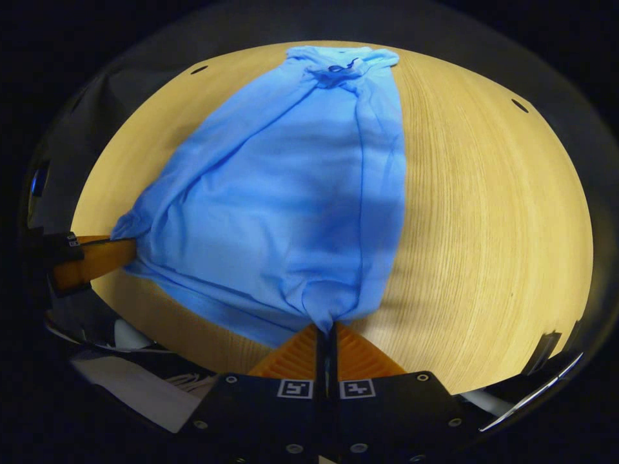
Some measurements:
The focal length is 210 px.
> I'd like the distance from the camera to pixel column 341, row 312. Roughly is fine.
5 inches
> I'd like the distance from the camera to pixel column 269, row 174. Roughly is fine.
7 inches
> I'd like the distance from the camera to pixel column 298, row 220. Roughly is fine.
6 inches
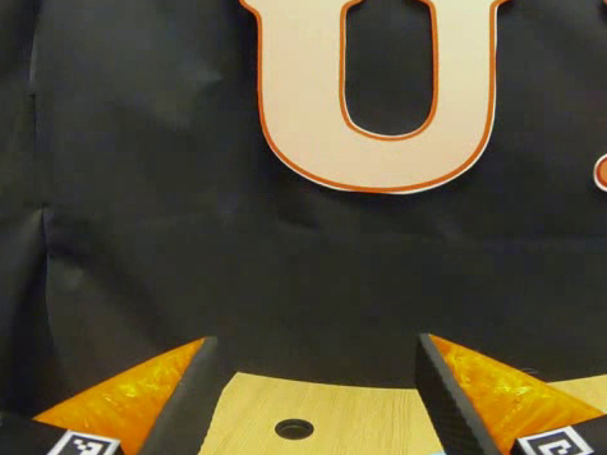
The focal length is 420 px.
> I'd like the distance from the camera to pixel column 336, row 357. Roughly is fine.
25 inches
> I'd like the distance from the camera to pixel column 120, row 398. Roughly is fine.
4 inches
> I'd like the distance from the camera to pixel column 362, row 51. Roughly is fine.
17 inches
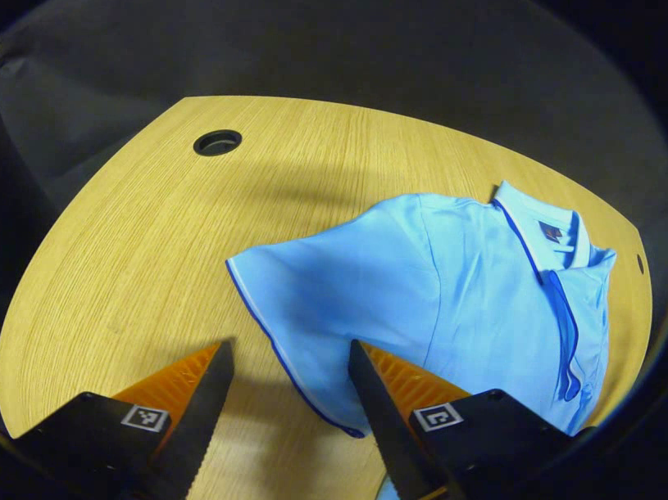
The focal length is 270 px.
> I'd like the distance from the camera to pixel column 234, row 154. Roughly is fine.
9 inches
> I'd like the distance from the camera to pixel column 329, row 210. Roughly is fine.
8 inches
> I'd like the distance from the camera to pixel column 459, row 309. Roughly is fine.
7 inches
